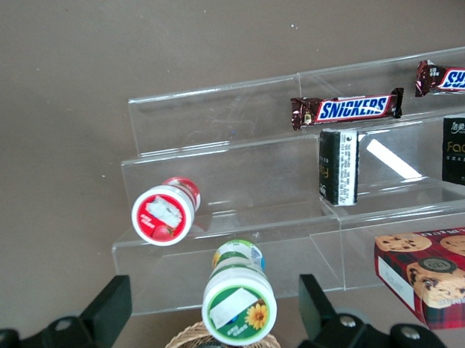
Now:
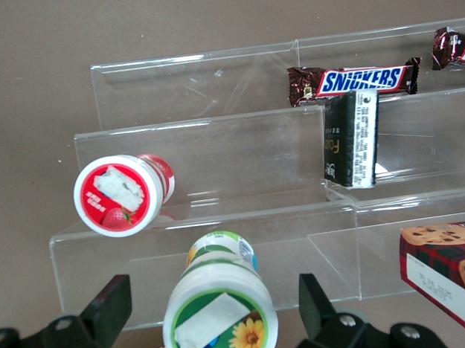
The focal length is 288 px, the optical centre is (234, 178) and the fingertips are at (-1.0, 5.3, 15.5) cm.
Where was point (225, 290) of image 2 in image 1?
[242, 286]
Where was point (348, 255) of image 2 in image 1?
[335, 257]
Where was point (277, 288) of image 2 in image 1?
[280, 282]
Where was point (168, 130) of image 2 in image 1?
[194, 157]
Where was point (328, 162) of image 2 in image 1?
[321, 183]
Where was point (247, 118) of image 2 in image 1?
[257, 146]
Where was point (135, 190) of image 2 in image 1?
[175, 213]
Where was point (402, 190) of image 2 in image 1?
[378, 205]
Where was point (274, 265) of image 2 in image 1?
[278, 264]
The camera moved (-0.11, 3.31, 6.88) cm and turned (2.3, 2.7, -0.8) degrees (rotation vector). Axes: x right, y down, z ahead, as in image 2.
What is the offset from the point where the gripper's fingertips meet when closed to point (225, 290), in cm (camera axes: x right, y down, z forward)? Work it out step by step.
Match in image 1: (242, 286)
Lens distortion: small
Without the rotation = (242, 286) rotated by (-2.3, -2.7, 0.8) degrees = (227, 299)
Shift in y = 299 − 290 = 9 px, too small to triangulate
Estimated depth ≈ 13.1 cm
Right of the camera = (x − centre x) × depth / focal length = (225 − 234) × 13.1 / 288 = -0.4 cm
Down from the camera = (y − centre y) × depth / focal length = (290 − 178) × 13.1 / 288 = 5.1 cm
From the fingertips = (right, down, depth) − fingertips = (-0.4, 5.1, 13.1) − (-1.0, 5.3, 15.5) = (0.6, -0.2, -2.4) cm
Between the fingers? yes
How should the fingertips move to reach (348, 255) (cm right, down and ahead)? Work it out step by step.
Match in image 1: (335, 257)
Lens distortion: small
Without the rotation = (335, 257) rotated by (-2.3, -2.7, 0.8) degrees = (320, 270)
Shift in x = 320 − 348 = -28 px
Pixels from centre = 320 − 234 = 86 px
Depth = (focal length × move right − pixels from centre × move ahead) / shift = (288 × (-0.11) − 86 × 6.88) / (-28) = (-31.68 − 591.68) / (-28) = -623.36 / (-28) = 22.3 cm
Right of the camera = (x − centre x) × depth / focal length = (348 − 234) × 22.3 / 288 = 8.8 cm
Down from the camera = (y − centre y) × depth / focal length = (255 − 178) × 22.3 / 288 = 6.0 cm
From the fingertips = (right, down, depth) − fingertips = (8.8, 6.0, 22.3) − (-1.0, 5.3, 15.5) = (9.8, 0.7, 6.8) cm
Between the fingers? no
